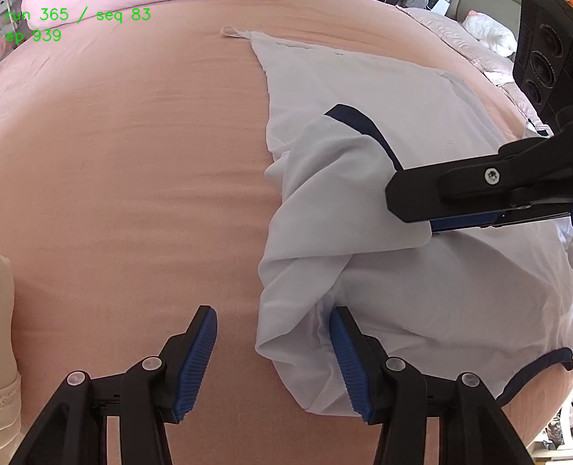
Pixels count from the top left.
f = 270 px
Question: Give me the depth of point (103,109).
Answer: 20.3 cm

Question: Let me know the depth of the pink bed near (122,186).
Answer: 15.9 cm

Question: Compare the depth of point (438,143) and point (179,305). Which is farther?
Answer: Point (438,143)

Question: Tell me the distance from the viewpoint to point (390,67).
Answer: 32.3 cm

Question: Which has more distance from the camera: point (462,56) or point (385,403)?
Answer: Point (462,56)

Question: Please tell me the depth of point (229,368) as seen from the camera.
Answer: 11.5 cm

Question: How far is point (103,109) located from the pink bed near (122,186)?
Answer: 12.4 cm

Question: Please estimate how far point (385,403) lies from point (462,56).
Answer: 90.4 cm

